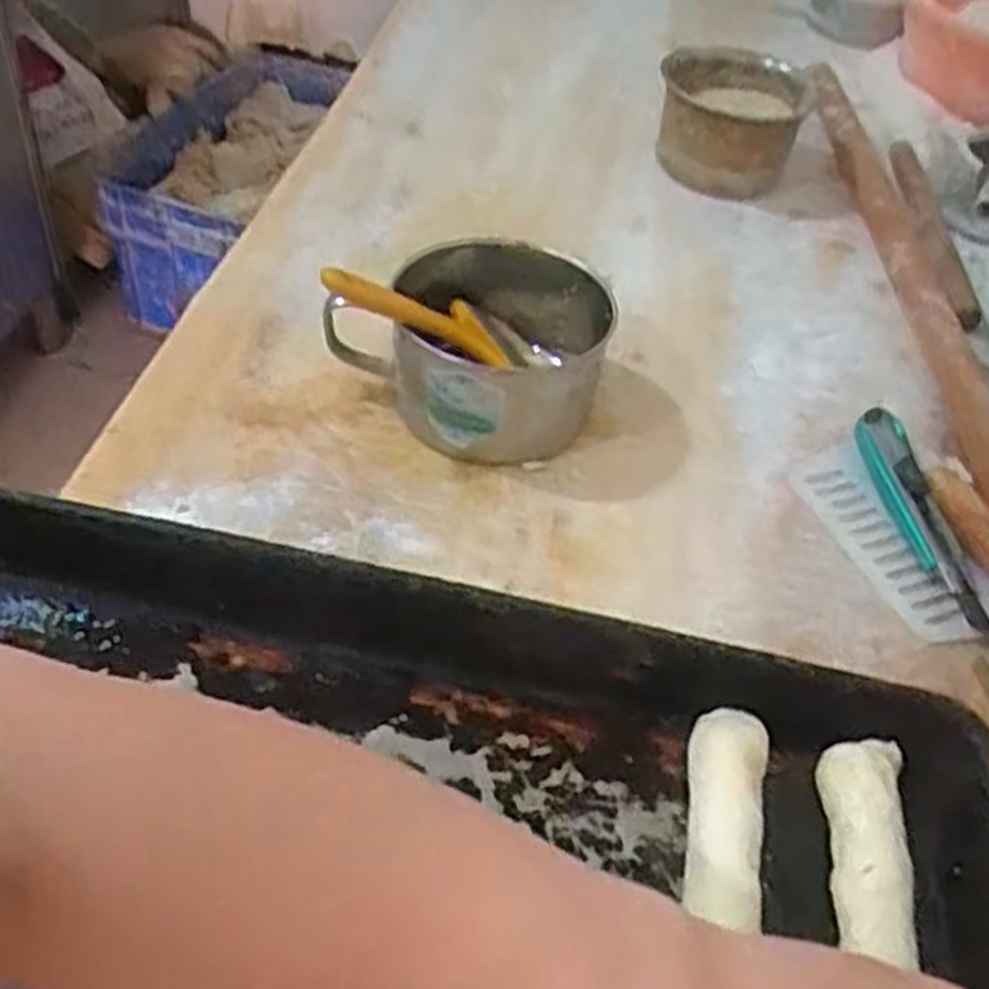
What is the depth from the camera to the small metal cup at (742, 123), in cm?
92.8
